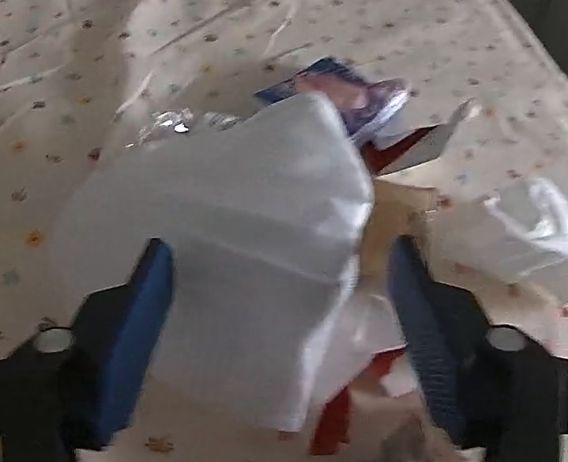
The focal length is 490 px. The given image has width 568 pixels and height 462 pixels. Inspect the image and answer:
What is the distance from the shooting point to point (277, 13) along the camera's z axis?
1.039 feet

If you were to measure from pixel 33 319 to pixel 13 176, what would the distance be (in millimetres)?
72

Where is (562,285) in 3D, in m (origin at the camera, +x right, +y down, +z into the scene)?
(0.123, 0.030, 0.191)

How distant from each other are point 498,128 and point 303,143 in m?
0.19

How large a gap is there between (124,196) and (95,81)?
0.13m

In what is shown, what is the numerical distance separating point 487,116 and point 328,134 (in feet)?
0.62

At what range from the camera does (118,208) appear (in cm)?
14.0

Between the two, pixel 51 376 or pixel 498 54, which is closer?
pixel 51 376

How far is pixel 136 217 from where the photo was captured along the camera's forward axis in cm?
13.6

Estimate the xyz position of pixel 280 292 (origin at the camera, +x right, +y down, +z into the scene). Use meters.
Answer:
(-0.001, 0.015, 0.120)

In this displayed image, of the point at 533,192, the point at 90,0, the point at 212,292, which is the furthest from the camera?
the point at 90,0

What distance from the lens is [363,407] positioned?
0.16 metres

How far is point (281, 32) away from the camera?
0.993 ft

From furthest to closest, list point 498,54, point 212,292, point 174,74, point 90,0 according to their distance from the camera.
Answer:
point 498,54 > point 90,0 > point 174,74 > point 212,292

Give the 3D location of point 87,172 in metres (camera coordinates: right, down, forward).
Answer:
(-0.086, -0.023, 0.199)

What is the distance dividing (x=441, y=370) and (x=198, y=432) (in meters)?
0.10

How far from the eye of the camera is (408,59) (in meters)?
0.31

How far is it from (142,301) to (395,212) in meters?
0.09

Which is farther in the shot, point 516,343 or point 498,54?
point 498,54

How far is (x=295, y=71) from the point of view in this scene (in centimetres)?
27.4

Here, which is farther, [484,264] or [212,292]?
[484,264]

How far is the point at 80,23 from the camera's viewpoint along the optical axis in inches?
10.69

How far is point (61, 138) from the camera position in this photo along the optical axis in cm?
20.8
